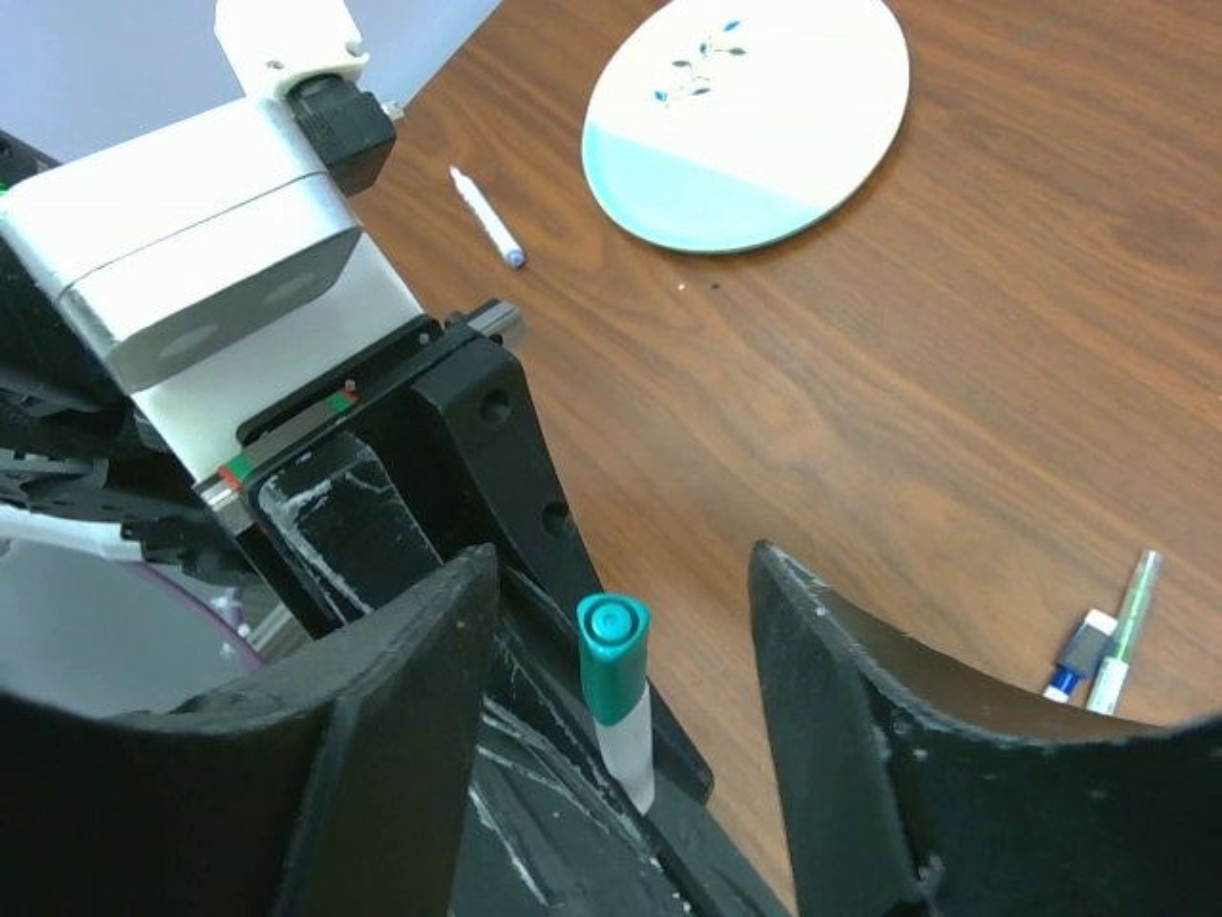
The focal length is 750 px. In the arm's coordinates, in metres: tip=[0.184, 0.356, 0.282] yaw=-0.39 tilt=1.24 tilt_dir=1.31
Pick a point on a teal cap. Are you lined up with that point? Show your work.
Teal cap: pixel (613, 621)
Spot straight below the gripper: (808, 665)
Offset right in the image: about 0.006 m (measured parallel to the ground, though from here the point appears left of the landing spot)
Offset up in the image: about -0.015 m (measured parallel to the ground, though from here the point appears above the landing spot)
Image right, in the arm's axes = (cos(yaw), sin(yaw)) = (cos(-0.39), sin(-0.39)) = (0.925, -0.380)
Image up, in the arm's axes = (-sin(yaw), cos(yaw)) = (0.380, 0.925)
Move = offset right * image right + offset up * image up = 0.006 * (0.925, -0.380) + (-0.015) * (0.380, 0.925) = (0.000, -0.016) m
New position = tip + move = (0.184, 0.356) + (0.000, -0.016) = (0.184, 0.340) m
Distance to move = sqrt(0.000^2 + (-0.016)^2) = 0.016 m
Lined up (within 0.02 m)? 0.016 < 0.02, so yes
